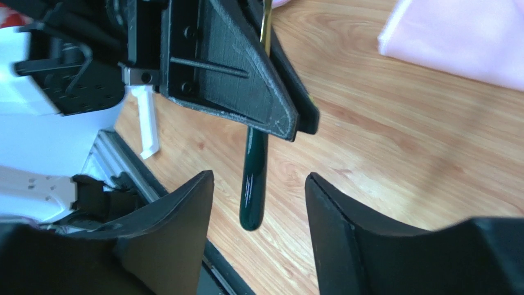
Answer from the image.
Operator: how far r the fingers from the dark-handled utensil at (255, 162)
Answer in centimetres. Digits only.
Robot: 1.4
